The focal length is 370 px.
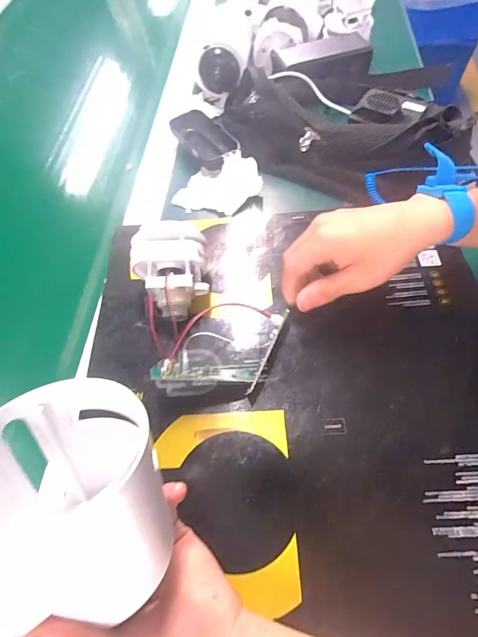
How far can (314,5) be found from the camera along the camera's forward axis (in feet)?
2.10

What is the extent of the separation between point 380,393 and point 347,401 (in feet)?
0.10

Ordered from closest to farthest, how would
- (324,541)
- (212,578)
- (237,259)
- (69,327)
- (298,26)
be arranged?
(212,578)
(324,541)
(237,259)
(298,26)
(69,327)

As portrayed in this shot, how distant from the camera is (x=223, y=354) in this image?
1.103ft

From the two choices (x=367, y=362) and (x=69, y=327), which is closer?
(x=367, y=362)

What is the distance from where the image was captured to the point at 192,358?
1.086ft

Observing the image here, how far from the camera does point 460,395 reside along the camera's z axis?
305 millimetres

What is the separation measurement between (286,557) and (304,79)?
1.739 ft

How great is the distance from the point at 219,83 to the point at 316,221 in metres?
0.32

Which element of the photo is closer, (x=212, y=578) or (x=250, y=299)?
(x=212, y=578)

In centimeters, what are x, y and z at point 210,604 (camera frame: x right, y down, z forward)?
(-1.6, 16.3, 20.9)

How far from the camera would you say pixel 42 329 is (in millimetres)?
1185

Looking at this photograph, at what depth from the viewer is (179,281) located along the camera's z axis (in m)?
0.32

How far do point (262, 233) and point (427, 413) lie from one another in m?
0.24

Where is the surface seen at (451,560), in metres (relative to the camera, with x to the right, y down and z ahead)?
(0.144, 0.164, 0.249)

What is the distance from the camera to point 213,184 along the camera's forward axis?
441 mm

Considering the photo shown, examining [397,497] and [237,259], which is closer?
[397,497]

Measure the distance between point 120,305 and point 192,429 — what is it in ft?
0.48

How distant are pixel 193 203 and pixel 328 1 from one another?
51.4 centimetres

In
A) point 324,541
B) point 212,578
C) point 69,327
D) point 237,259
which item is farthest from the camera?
point 69,327

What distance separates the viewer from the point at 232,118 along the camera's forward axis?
0.44 m

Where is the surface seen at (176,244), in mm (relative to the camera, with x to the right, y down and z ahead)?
(-56, -65, 327)

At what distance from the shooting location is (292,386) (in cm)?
31.7
